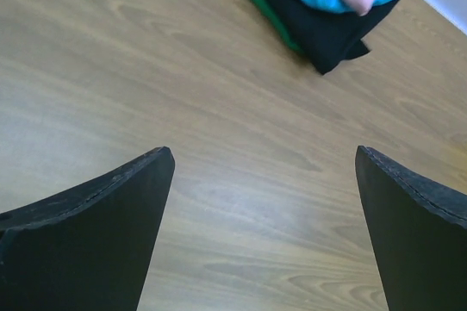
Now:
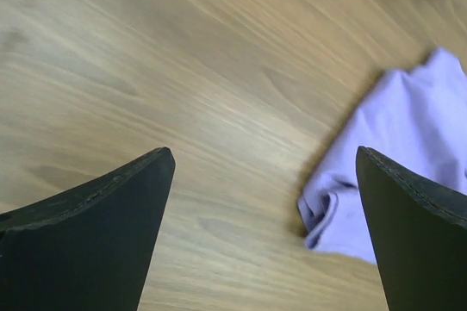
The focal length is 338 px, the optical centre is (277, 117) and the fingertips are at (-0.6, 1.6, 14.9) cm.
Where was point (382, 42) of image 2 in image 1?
[283, 124]
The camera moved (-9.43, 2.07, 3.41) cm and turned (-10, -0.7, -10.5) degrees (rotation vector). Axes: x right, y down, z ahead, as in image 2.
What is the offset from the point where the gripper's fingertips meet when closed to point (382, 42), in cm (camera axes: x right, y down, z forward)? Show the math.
Match in image 1: (283, 124)
Lens distortion: small
Corrected for the turn = (283, 124) rotated by (10, 0.7, 10.5) degrees = (291, 66)
Shift in x = 291 - 382 = -91 px
Pixels from centre = 291 - 277 = 14 px
Depth = (focal length · move right - pixels from centre · move ahead) / shift = (338 · (-9.43) - 14 · 3.41) / (-91) = (-3187.34 - 47.74) / (-91) = -3235.08 / (-91) = 35.6 cm
Right of the camera = (x - centre x) · depth / focal length = (382 - 277) · 35.6 / 338 = 11.1 cm
Down from the camera = (y - centre y) · depth / focal length = (42 - 117) · 35.6 / 338 = -7.9 cm
From the fingertips = (right, down, depth) - fingertips = (11.1, -7.9, 35.6) - (-0.6, 1.6, 14.9) = (11.7, -9.5, 20.7) cm
Is that point where the fingertips would close? no
